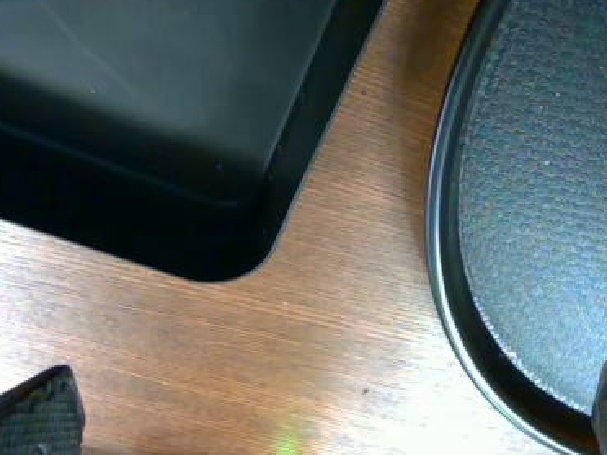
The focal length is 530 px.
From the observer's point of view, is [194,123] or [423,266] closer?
[194,123]

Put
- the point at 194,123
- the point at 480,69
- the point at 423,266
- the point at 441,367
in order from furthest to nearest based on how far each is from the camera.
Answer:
1. the point at 441,367
2. the point at 423,266
3. the point at 194,123
4. the point at 480,69

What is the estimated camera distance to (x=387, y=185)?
0.214m

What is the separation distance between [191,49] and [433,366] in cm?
18.5

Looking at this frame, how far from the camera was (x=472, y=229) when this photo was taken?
21.9 cm

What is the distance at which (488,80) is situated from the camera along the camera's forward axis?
0.184m

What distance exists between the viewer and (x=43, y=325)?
258mm

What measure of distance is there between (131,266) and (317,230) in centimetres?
8.4

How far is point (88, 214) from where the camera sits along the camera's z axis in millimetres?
194

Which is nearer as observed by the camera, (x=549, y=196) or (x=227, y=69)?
(x=227, y=69)

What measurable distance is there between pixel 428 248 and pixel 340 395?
0.109 meters

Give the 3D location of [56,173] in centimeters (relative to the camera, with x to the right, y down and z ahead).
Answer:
(-9.2, -2.0, 20.3)

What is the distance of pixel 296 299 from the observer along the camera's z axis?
24.5 centimetres

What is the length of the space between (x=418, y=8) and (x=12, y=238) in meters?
0.190

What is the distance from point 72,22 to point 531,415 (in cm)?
26.1

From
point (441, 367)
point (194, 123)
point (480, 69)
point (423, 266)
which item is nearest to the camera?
point (480, 69)

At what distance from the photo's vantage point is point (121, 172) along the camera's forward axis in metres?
0.211

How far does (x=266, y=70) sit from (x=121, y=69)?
0.052m

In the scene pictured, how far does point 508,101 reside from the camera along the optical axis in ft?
0.623

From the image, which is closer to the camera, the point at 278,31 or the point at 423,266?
the point at 278,31

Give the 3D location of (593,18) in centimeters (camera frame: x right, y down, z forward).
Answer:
(10.1, -7.3, 17.3)

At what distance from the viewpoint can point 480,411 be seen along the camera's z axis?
0.280 metres

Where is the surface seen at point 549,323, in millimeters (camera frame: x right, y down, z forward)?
(116, 46, 244)
